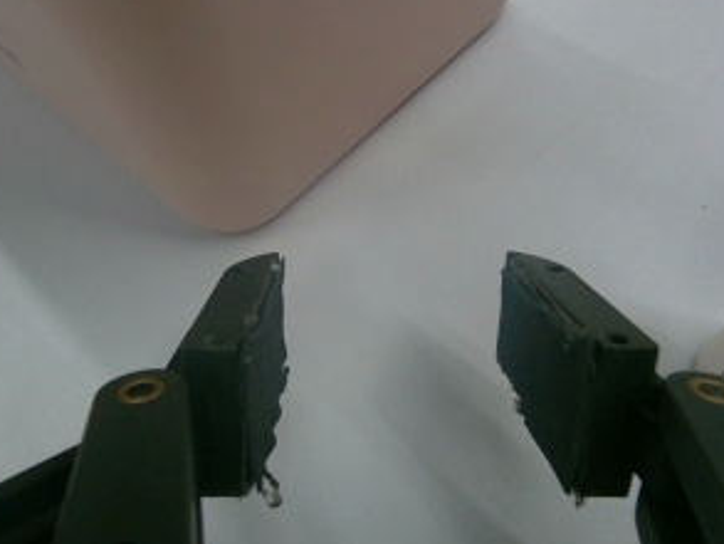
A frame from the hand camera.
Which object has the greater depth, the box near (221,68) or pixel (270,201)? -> pixel (270,201)
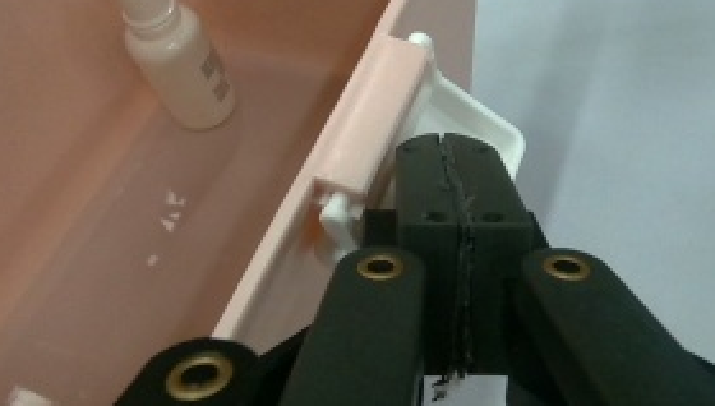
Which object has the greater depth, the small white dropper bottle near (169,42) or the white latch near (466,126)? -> the small white dropper bottle
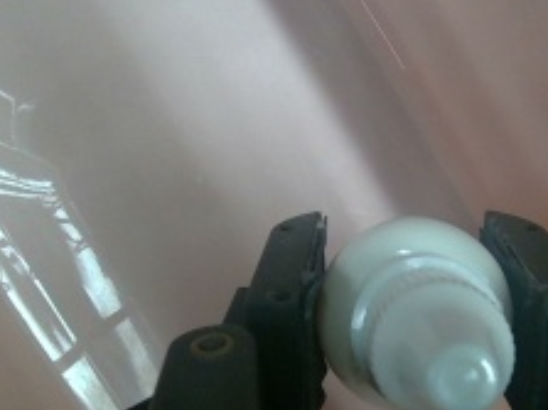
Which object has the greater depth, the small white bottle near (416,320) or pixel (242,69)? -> pixel (242,69)
